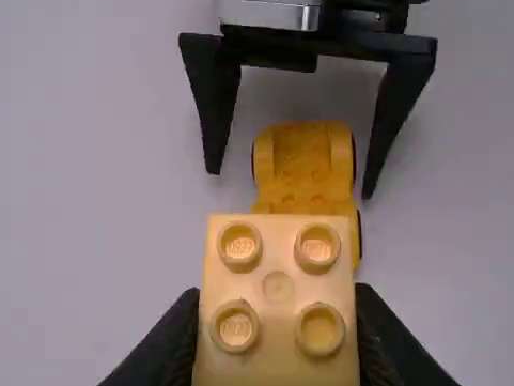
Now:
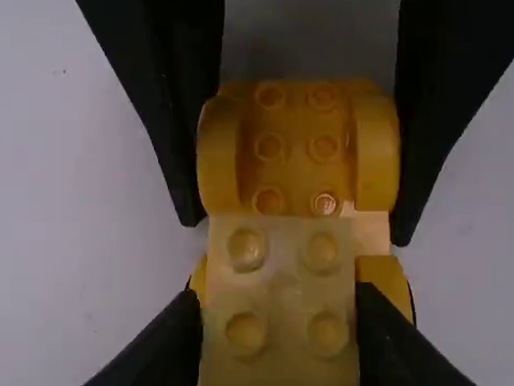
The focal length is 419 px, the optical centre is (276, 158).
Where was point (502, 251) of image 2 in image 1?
[390, 246]
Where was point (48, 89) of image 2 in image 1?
[163, 129]
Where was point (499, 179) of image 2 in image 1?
[398, 207]
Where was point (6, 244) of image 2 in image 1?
[124, 201]
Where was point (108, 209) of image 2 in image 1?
[179, 192]
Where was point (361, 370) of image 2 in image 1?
on the gripper
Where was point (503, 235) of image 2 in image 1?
[393, 237]
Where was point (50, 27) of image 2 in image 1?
[171, 99]
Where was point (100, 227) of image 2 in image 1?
[174, 200]
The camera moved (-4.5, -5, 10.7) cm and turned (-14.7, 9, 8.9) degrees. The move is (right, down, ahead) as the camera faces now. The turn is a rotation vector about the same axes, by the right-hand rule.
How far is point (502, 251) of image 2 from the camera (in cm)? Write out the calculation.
Match in image 1: (390, 246)
Lens distortion: small
Without the rotation = (390, 246) rotated by (14.7, -9, -8.9) degrees = (324, 124)
Parallax in x = 324 - 502 = -178 px
Pixels from centre = 324 - 276 = 48 px
Depth = (focal length × move right - pixels from centre × move ahead) / parallax = (419 × (-4.5) - 48 × 10.7) / (-178) = (-1885.5 - 513.6) / (-178) = -2399.1 / (-178) = 13.5 cm
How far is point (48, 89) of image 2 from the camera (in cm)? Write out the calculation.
Match in image 1: (163, 129)
Lens distortion: small
Without the rotation = (163, 129) rotated by (14.7, -9, -8.9) degrees = (68, 37)
Parallax in y = 37 - 89 = -52 px
Pixels from centre = 37 - 158 = -121 px
Depth = (focal length × move down - pixels from centre × move ahead) / parallax = (419 × (-5) - (-121) × 10.7) / (-52) = (-2095 - (-1294.7)) / (-52) = -800.3 / (-52) = 15.4 cm
